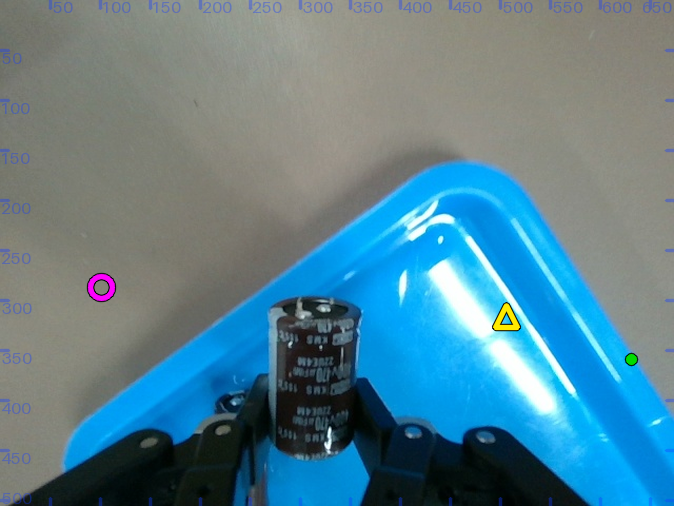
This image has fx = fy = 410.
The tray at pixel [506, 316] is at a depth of two hundred eleven millimetres.
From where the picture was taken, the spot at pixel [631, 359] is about one hundred eighty-two millimetres away.
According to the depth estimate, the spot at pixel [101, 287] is two hundred fifteen millimetres from the camera.
